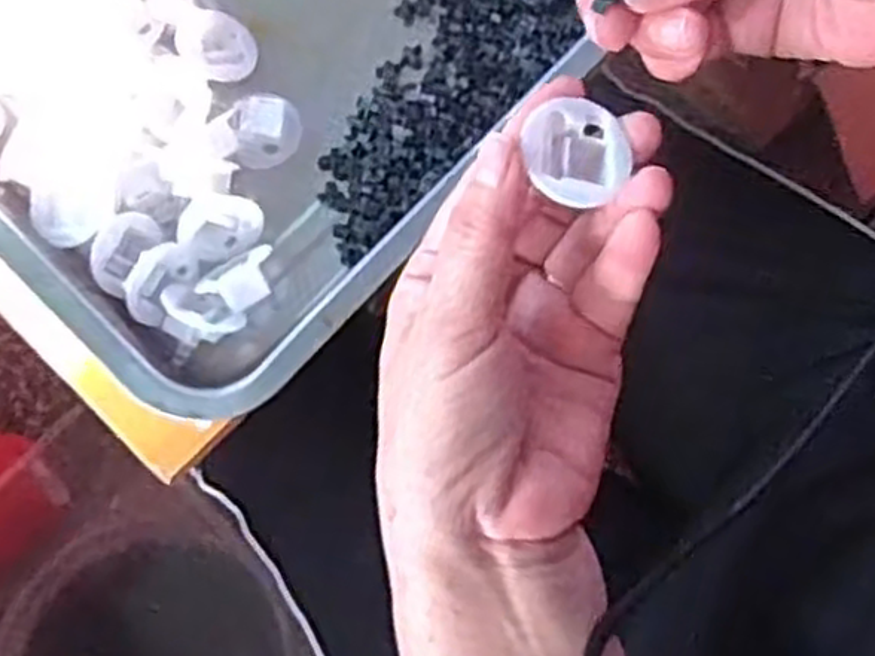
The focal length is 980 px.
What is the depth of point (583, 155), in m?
0.290
